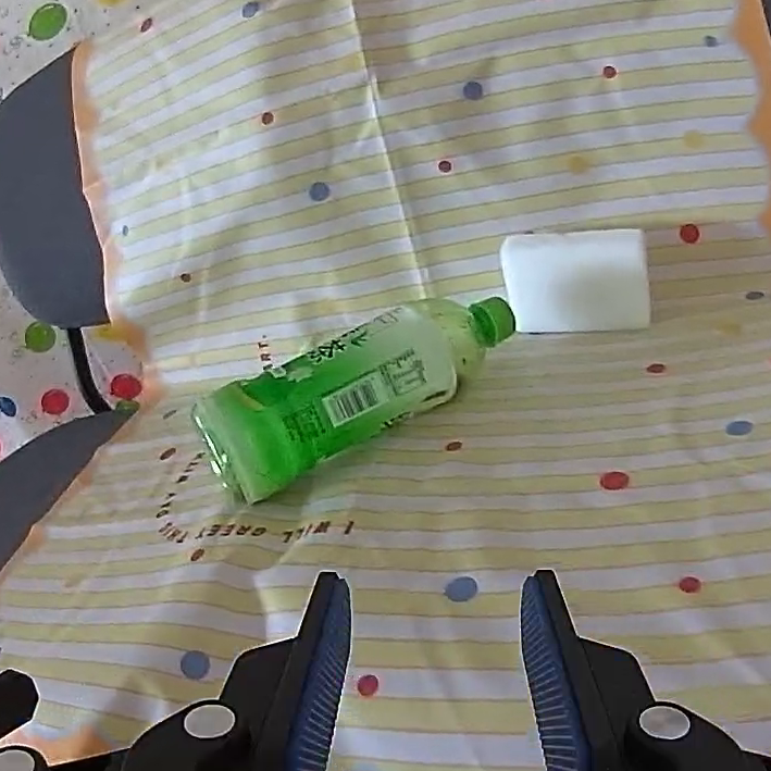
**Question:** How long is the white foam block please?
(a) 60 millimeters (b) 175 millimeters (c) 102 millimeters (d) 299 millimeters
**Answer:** c

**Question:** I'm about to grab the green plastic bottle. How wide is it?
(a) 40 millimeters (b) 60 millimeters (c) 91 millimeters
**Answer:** b

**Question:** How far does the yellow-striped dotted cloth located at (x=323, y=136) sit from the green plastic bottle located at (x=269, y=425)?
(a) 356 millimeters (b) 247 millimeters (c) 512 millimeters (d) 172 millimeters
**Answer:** b

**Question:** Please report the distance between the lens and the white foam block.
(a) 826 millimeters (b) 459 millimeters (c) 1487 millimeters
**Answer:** b

